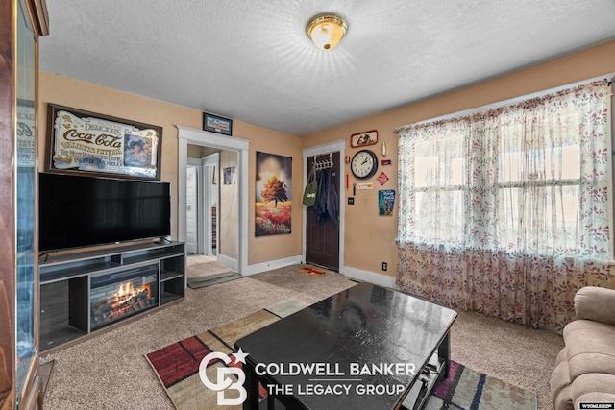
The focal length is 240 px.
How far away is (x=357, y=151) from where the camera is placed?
12.1 ft

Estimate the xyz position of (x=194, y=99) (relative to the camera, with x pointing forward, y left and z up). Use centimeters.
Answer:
(297, 140, 131)

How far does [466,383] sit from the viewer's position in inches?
61.2

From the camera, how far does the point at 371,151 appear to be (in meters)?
3.53

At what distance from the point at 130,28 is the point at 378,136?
289cm

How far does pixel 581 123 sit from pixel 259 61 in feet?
9.12

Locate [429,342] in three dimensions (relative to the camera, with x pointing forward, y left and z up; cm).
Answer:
(123, -62, -71)

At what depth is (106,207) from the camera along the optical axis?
7.77 feet

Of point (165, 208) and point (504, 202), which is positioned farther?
point (165, 208)

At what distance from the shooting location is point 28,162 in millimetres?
821

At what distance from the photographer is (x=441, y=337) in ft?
4.19

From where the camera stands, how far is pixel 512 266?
231 centimetres

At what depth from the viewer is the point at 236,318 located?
7.87 ft

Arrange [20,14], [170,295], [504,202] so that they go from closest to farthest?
[20,14] < [504,202] < [170,295]

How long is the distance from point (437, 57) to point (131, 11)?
237cm

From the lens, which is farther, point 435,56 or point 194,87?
point 194,87

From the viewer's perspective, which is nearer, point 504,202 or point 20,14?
point 20,14

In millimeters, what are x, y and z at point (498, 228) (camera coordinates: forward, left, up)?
(2400, -1913, -231)

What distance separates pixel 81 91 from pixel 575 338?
442 centimetres

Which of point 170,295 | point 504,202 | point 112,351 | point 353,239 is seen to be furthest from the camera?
point 353,239

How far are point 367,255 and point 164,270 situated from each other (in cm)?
273

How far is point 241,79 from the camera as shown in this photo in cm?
247

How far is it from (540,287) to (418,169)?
5.33 ft
